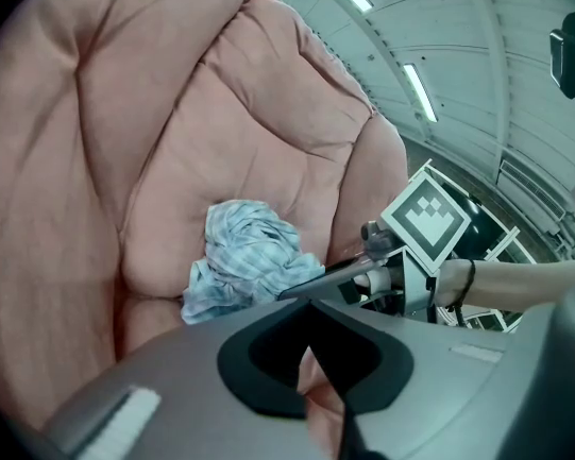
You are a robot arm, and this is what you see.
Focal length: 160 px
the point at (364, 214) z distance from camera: 33 cm
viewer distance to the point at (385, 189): 32 cm
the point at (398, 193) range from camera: 32 cm
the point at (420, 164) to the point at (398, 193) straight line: 410 cm
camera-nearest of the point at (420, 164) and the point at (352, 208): the point at (352, 208)
